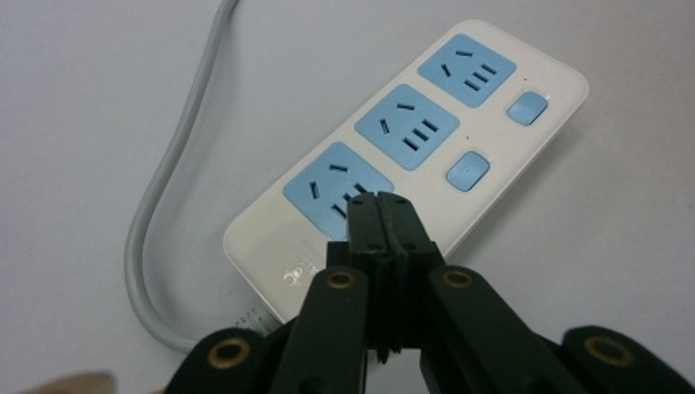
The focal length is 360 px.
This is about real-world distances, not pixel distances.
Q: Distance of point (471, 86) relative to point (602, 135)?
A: Roughly 7.8 cm.
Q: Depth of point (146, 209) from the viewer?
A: Roughly 16.5 cm.
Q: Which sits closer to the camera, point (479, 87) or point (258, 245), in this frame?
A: Point (258, 245).
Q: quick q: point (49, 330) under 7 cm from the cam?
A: No.
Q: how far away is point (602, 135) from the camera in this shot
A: Roughly 17.9 cm.
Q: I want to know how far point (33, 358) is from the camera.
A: Roughly 15.8 cm.
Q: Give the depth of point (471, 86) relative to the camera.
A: Roughly 16.1 cm.
